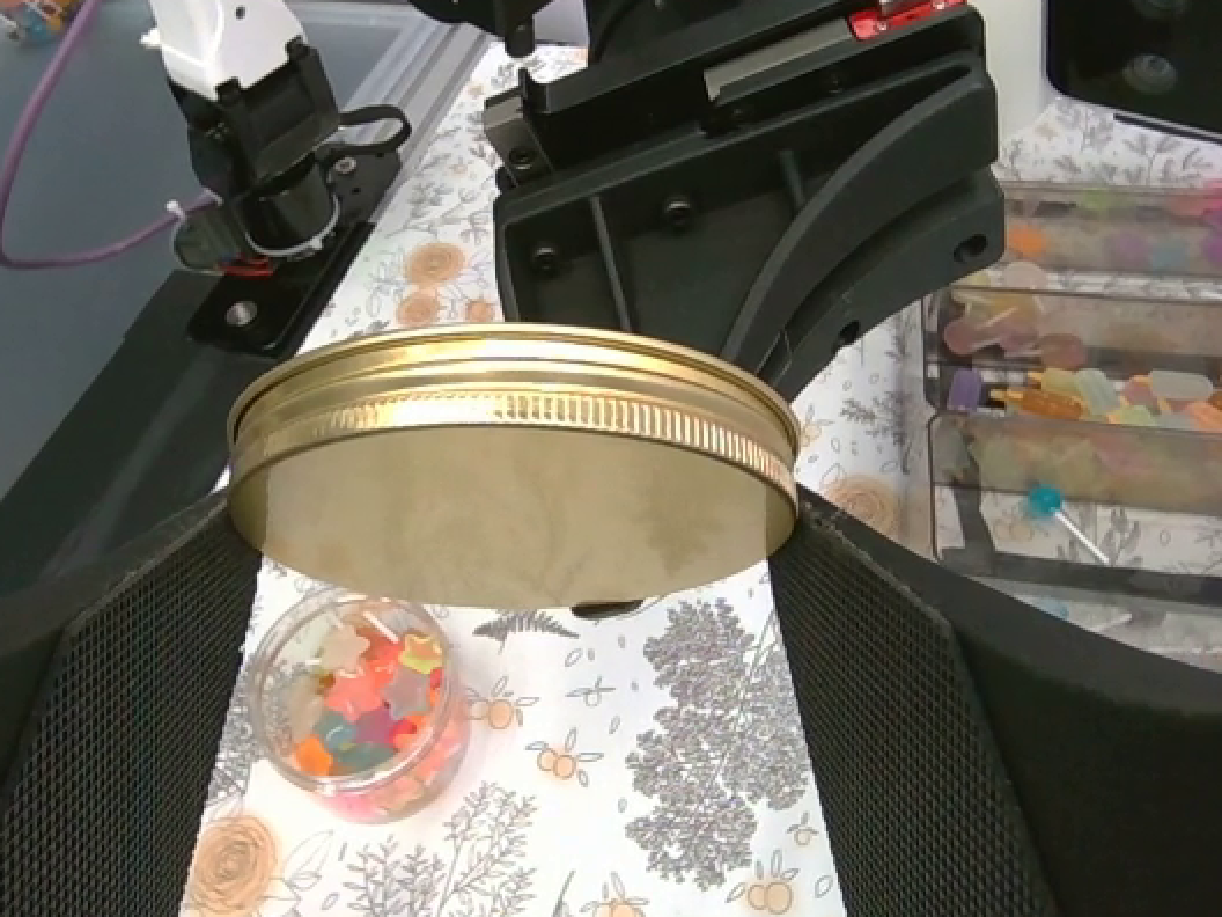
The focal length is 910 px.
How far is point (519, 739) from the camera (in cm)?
39.6
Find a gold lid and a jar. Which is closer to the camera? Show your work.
Gold lid: at (505, 464), depth ≈ 11.0 cm
Jar: at (355, 702), depth ≈ 37.3 cm
Depths: 11.0 < 37.3
Answer: gold lid
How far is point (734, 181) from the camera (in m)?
0.183
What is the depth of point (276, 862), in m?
0.377
